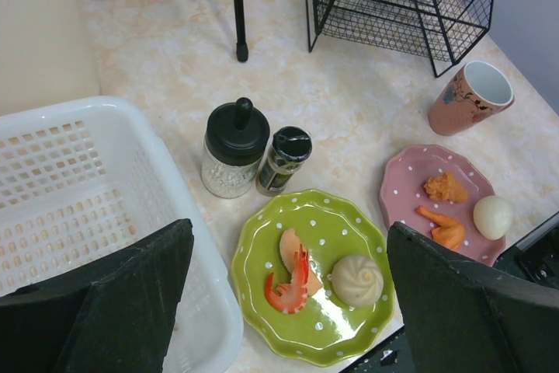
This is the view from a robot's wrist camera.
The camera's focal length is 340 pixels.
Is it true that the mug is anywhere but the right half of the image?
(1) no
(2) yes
(1) no
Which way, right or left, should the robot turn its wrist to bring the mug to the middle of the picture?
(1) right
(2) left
(1) right
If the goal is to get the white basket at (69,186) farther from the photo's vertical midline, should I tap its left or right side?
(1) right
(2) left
(1) right
